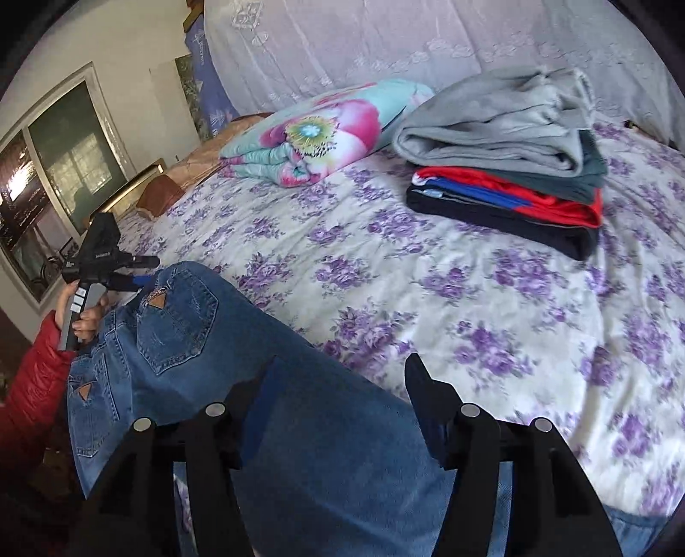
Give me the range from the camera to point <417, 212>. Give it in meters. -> About 0.314 meters
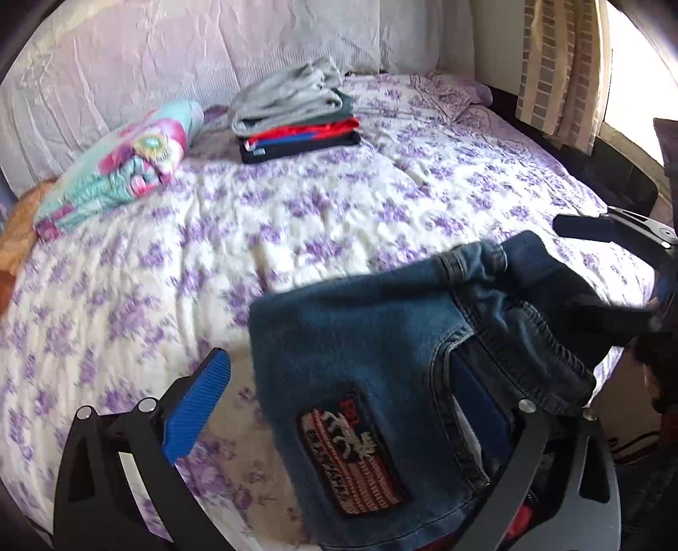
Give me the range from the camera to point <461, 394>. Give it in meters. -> About 0.090 meters
